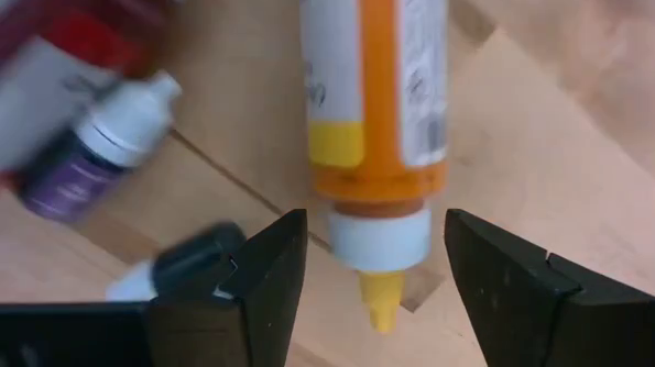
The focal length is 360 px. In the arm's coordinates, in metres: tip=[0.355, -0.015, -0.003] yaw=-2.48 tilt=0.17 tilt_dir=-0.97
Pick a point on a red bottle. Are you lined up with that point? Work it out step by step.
Red bottle: pixel (84, 22)
Going straight down, the gripper lands at: (385, 229)
Gap right in the image ≈ -0.064 m
Gap up in the image ≈ 0.054 m
Image right, in the arm's axes = (cos(yaw), sin(yaw)) = (cos(-2.48), sin(-2.48)) = (-0.789, -0.614)
Image up, in the arm's axes = (-sin(yaw), cos(yaw)) = (0.614, -0.789)
Move = gap right * image right + gap up * image up = -0.064 * (-0.789, -0.614) + 0.054 * (0.614, -0.789) = (0.084, -0.003) m
Goal = tip + move = (0.355, -0.015) + (0.084, -0.003) = (0.439, -0.018) m
Length of the move = sqrt(0.084^2 + (-0.003)^2) = 0.084 m
Lined up (within 0.02 m)? 0.084 >= 0.02, so no
